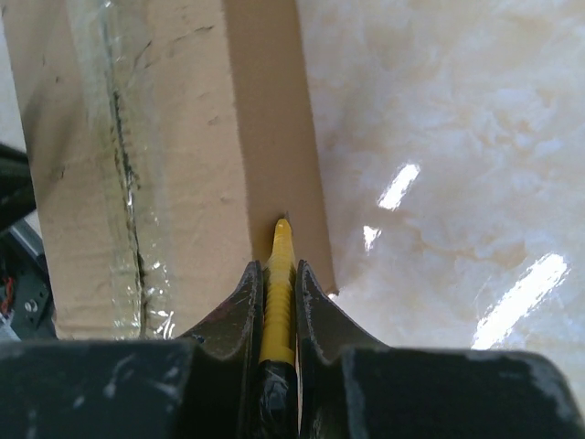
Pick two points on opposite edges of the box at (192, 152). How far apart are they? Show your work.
Real size ≈ 18.7 cm
Opposite edges: (33, 176), (313, 135)
Size in pixels = √((313 - 33)² + (176 - 135)²) = 283 px
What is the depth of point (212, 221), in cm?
18.0
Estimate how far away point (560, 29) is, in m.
0.193
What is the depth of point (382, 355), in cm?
3.4
